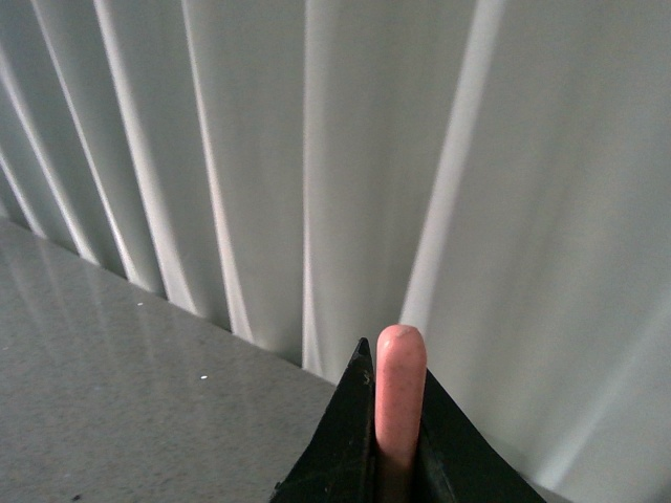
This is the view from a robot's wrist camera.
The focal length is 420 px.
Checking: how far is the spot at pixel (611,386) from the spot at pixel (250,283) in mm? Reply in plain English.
421 mm

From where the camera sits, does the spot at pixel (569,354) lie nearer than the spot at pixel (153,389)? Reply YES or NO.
YES

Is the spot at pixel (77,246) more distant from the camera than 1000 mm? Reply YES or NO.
NO

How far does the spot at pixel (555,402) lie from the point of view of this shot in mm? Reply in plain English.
Close to 443 mm.

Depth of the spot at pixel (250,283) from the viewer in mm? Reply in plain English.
Around 569 mm.

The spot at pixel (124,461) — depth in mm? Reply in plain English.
It's roughly 474 mm from the lens.

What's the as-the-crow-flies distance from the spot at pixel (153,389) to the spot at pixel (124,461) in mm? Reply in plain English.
It comes to 104 mm.

